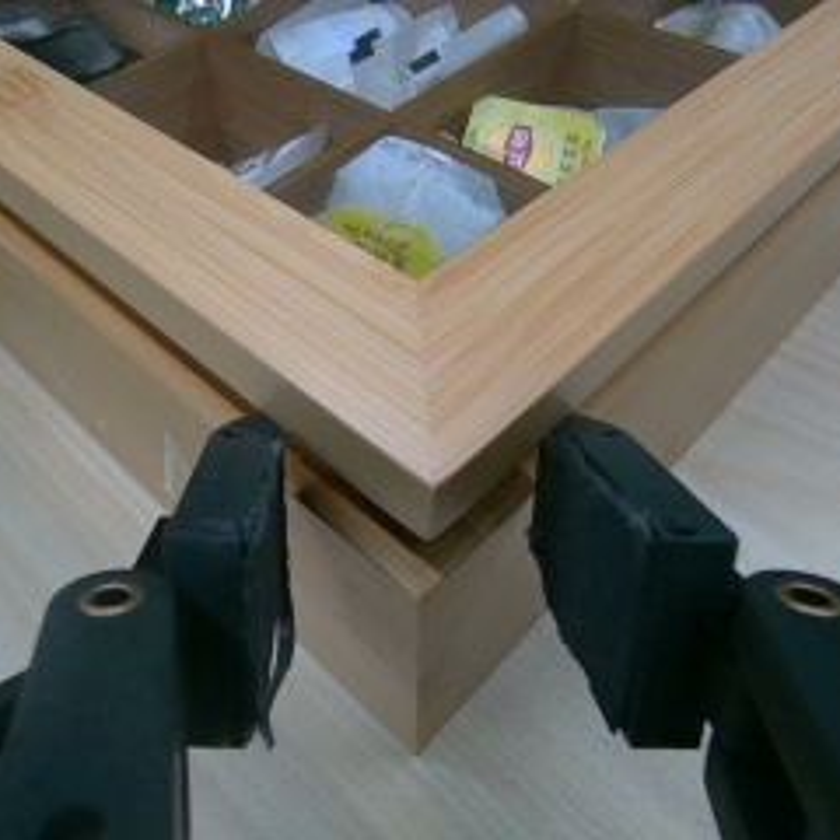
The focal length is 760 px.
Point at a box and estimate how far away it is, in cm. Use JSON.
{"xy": [159, 281], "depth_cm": 9.4}
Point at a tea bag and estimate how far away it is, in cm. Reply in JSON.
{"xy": [411, 204], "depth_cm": 14.3}
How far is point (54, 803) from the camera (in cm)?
4.7
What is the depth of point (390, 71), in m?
0.195
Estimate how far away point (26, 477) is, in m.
0.207
